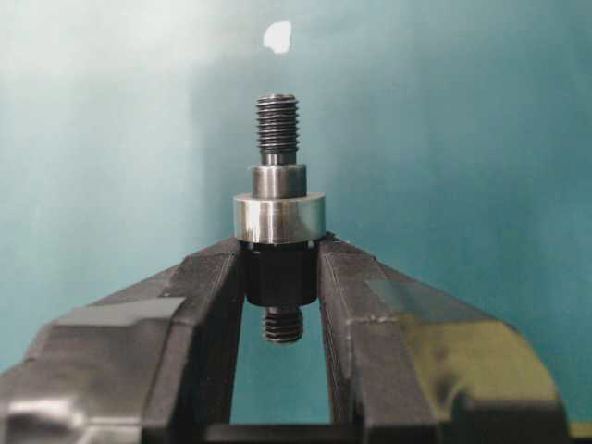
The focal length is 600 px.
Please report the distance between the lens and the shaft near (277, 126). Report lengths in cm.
13.9 cm
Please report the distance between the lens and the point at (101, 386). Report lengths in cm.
6.6 cm
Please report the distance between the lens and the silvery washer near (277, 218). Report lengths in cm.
13.8 cm
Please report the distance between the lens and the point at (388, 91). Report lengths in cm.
22.2 cm
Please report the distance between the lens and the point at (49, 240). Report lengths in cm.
22.8 cm
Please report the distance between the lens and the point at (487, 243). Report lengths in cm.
21.6 cm
